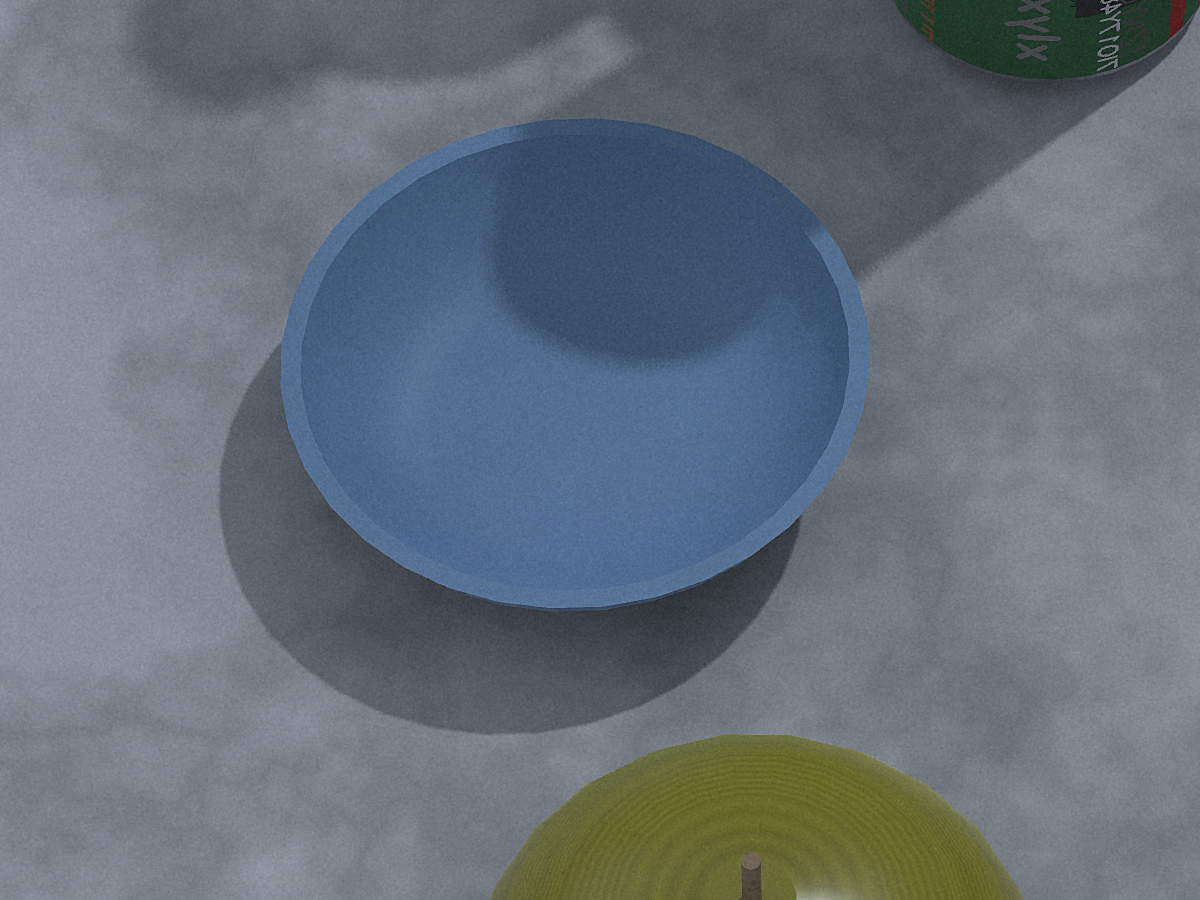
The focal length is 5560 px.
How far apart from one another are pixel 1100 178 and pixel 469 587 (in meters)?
0.128

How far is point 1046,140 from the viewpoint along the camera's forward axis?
859 millimetres

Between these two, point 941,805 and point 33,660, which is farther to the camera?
point 33,660

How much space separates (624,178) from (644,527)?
0.187 feet

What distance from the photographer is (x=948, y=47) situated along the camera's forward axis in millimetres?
862

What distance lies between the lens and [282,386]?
0.815 m

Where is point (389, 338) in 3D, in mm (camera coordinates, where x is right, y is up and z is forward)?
(-32, 17, 834)

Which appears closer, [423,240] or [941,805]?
[941,805]

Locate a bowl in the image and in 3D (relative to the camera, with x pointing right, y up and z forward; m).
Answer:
(575, 364), at (-0.004, 0.013, 0.835)

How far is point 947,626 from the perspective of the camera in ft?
2.665

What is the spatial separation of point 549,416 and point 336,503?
0.042m

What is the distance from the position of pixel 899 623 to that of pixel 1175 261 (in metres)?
0.077

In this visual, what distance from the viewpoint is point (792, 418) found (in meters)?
0.823

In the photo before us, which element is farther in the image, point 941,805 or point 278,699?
point 278,699

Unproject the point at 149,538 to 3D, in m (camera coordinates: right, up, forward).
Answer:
(-0.067, -0.013, 0.826)

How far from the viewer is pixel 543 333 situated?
838 millimetres

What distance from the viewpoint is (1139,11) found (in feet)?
2.790

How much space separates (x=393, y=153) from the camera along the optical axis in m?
0.863
